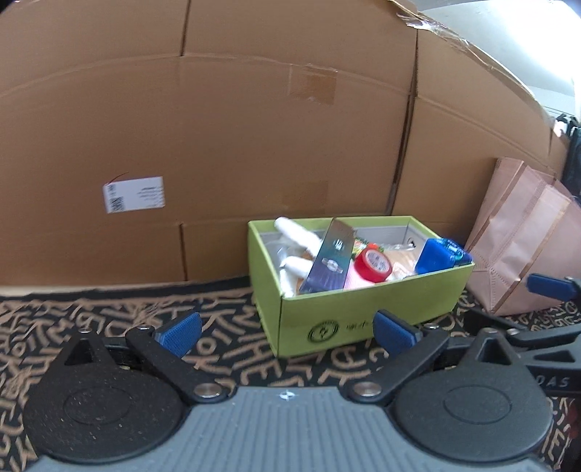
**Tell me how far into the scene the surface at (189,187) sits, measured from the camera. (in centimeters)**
31.7 centimeters, roughly.

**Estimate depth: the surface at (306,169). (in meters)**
It's roughly 0.356 meters from the lens.

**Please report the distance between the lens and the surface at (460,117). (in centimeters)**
37.4 centimeters from the camera.

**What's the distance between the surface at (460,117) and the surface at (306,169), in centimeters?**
Around 31.7 centimeters, point to point.

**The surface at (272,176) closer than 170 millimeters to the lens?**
no

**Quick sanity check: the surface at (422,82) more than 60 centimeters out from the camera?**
no

